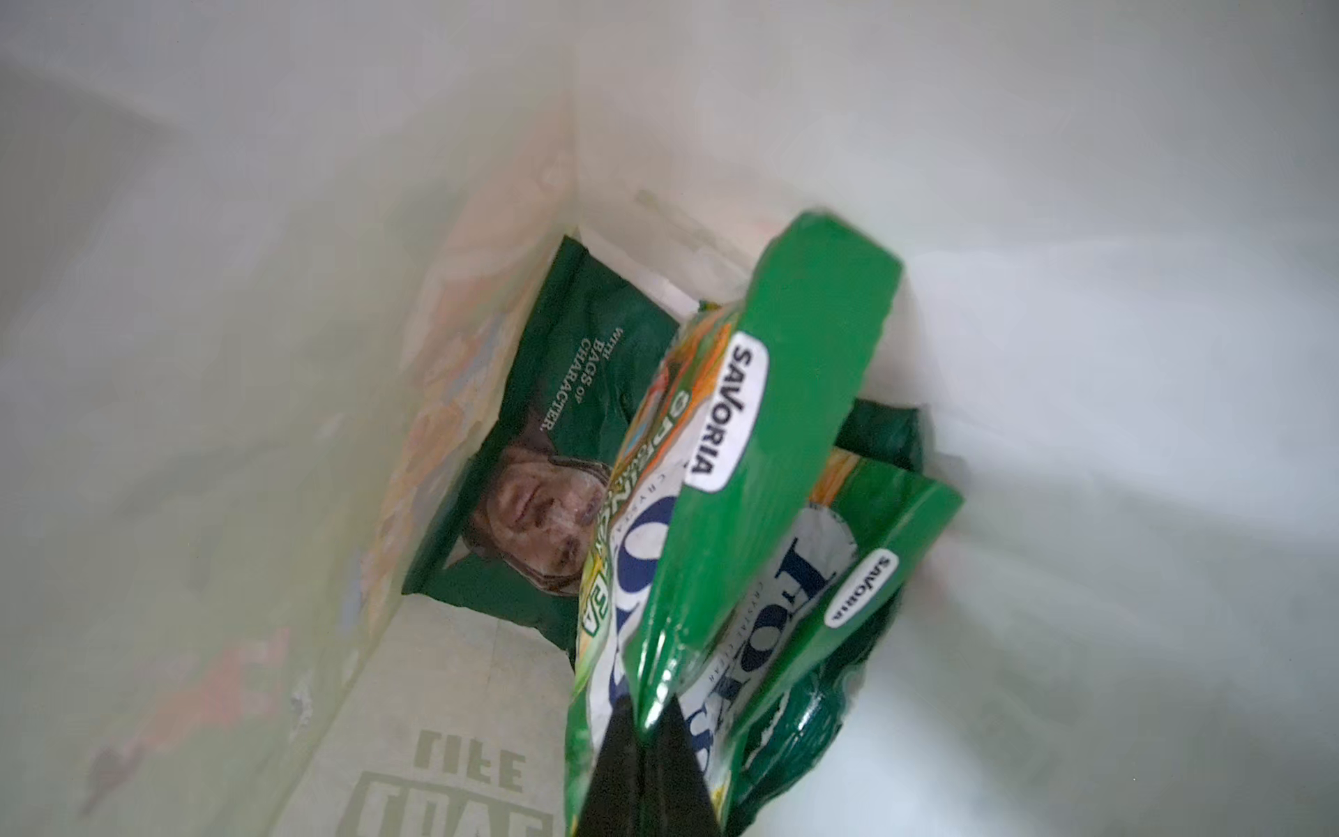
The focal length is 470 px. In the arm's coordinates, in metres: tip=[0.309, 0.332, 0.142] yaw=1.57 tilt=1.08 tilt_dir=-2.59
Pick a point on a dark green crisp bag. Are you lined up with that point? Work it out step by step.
Dark green crisp bag: pixel (573, 363)
Spot straight below the gripper: (720, 700)
Gap right in the picture ≈ -0.089 m
Gap up in the picture ≈ 0.127 m
Picture right, in the arm's axes = (cos(yaw), sin(yaw)) = (cos(1.57), sin(1.57)) = (0.001, 1.000)
Picture up, in the arm's axes = (-sin(yaw), cos(yaw)) = (-1.000, 0.001)
Move = gap right * picture right + gap up * picture up = -0.089 * (0.001, 1.000) + 0.127 * (-1.000, 0.001) = (-0.127, -0.089) m
New position = tip + move = (0.309, 0.332) + (-0.127, -0.089) = (0.182, 0.243) m
Distance to move = sqrt((-0.127)^2 + (-0.089)^2) = 0.155 m
Lined up (within 0.02 m)? 0.155 >= 0.02, so no
